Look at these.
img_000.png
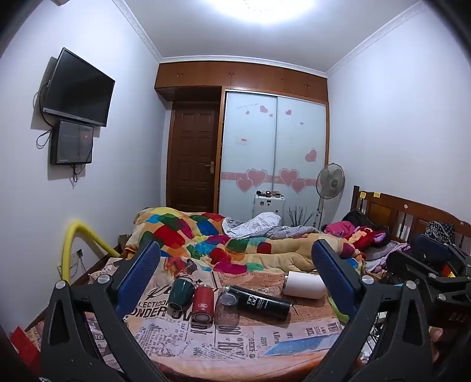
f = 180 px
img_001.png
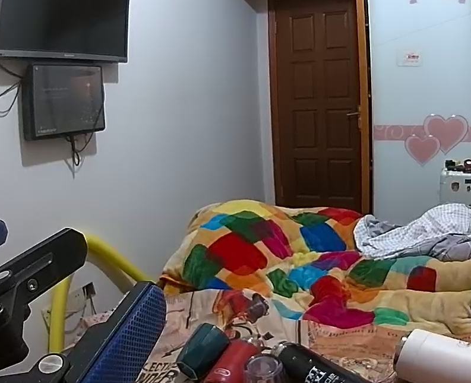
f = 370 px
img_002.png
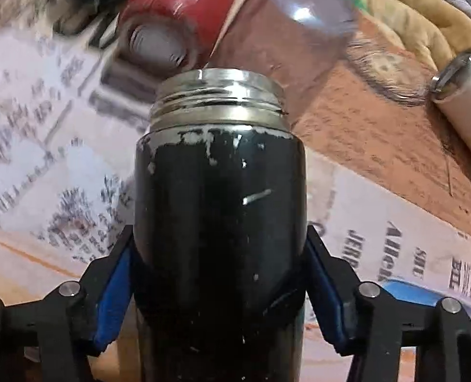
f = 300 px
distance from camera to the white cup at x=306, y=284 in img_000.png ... 0.48 metres
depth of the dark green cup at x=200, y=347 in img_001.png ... 0.57 metres
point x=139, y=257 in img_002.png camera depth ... 0.09 metres
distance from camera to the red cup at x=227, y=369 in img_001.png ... 0.51 metres
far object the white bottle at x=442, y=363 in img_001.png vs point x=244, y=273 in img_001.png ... point x=244, y=273 in img_001.png
